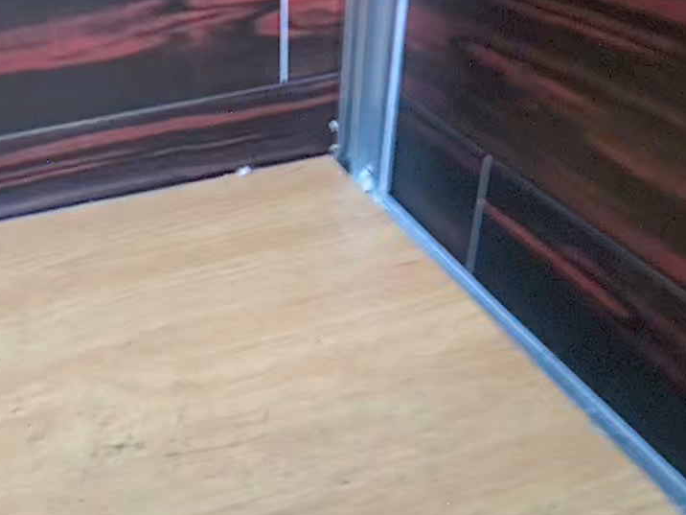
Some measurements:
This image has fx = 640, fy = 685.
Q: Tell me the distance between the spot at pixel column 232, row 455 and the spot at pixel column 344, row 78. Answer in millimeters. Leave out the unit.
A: 315
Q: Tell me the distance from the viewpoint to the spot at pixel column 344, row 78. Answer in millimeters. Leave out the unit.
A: 500
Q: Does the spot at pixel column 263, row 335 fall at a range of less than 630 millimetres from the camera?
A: yes
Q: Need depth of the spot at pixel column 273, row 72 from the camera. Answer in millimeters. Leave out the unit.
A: 480
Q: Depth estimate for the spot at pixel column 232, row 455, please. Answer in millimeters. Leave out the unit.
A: 256
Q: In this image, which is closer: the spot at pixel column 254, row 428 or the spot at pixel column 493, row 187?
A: spot at pixel column 254, row 428
